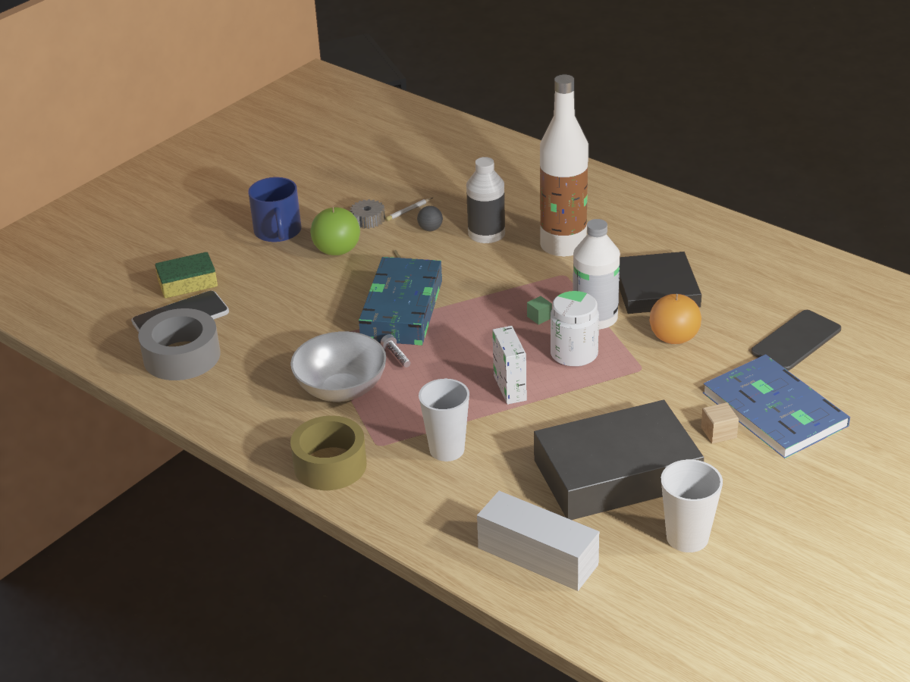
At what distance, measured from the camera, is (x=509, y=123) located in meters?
4.269

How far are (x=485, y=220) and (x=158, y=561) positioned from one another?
0.991 meters

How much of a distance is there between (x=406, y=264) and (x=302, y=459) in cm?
48.1

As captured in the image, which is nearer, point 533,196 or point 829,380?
point 829,380

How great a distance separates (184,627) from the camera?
9.222ft

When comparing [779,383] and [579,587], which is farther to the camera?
[779,383]

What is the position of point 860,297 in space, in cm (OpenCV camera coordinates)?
(62.8, -6.8, 236.4)

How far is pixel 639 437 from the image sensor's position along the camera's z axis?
80.29 inches

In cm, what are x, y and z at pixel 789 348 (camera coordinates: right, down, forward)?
(49.5, 1.2, 225.4)

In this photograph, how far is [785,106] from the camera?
4285 millimetres

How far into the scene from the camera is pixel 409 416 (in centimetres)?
217.6

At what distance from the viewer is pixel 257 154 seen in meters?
2.785

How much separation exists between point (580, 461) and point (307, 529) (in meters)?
1.119

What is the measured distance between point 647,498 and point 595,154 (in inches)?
87.41

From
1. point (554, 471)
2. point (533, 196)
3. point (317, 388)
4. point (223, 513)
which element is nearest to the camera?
point (554, 471)

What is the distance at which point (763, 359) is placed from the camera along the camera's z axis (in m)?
2.221

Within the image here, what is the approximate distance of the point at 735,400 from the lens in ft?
7.051
